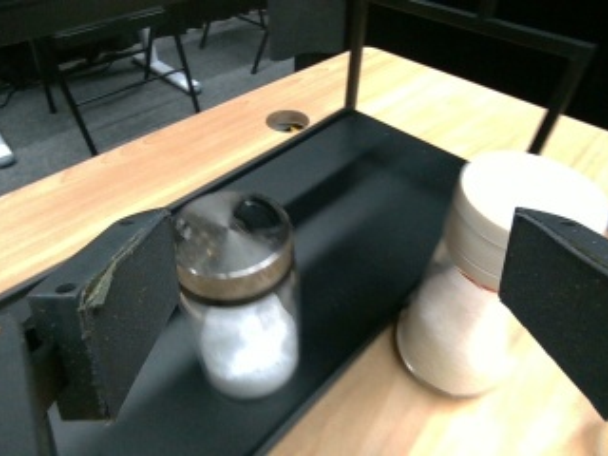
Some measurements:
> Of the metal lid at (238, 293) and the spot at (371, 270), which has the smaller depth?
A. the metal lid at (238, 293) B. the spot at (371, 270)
A.
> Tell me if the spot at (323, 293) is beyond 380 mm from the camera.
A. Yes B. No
B.
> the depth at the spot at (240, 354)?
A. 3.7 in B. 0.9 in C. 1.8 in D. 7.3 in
D.
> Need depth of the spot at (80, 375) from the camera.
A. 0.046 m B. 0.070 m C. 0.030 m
B.
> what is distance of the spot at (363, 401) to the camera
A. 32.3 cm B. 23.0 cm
B.
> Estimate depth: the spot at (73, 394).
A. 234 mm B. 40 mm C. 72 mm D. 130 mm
C.
